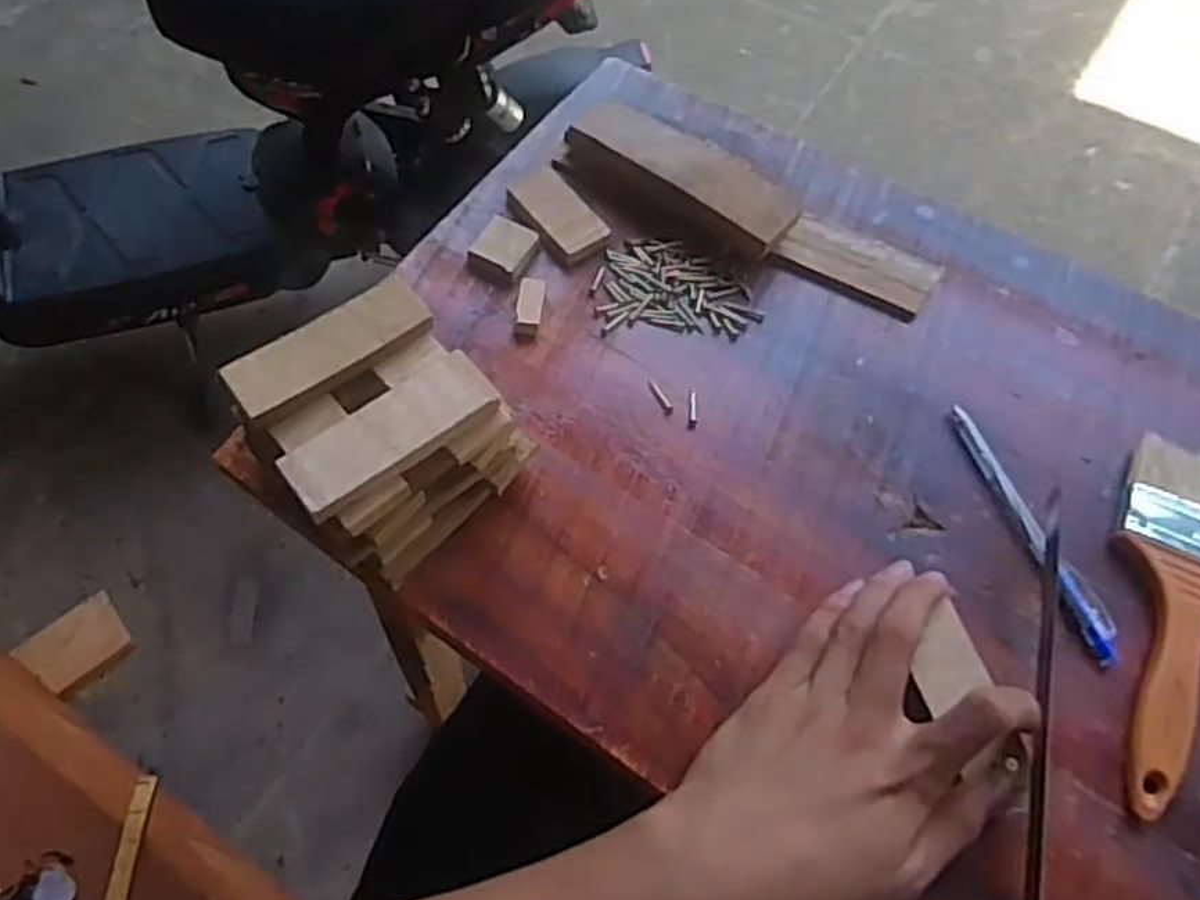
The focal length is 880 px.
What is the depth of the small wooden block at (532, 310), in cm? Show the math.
Opposite edges: (534, 277), (524, 337)
Real size across the line of sight ≈ 3.5 cm
Size in pixels = sqrt((534 - 524)^2 + (337 - 277)^2) = 61 px
Depth = focal length * real size / size in pixels = 880 * 3.5 / 61 = 50.5 cm
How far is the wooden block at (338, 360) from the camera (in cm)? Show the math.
Opposite edges: (232, 402), (421, 299)
Real size across the line of sight ≈ 10.0 cm
Size in pixels = sqrt((421 - 232)^2 + (402 - 299)^2) = 215 px
Depth = focal length * real size / size in pixels = 880 * 10.0 / 215 = 40.9 cm
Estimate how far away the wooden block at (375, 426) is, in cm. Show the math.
Opposite edges: (295, 496), (481, 373)
Real size across the line of sight ≈ 9.9 cm
Size in pixels = sqrt((481 - 295)^2 + (496 - 373)^2) = 223 px
Depth = focal length * real size / size in pixels = 880 * 9.9 / 223 = 39.1 cm
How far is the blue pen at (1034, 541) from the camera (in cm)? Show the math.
Opposite edges: (956, 403), (1115, 663)
Real size across the line of sight ≈ 14.9 cm
Size in pixels = sqrt((1115 - 956)^2 + (663 - 403)^2) = 305 px
Depth = focal length * real size / size in pixels = 880 * 14.9 / 305 = 43.0 cm
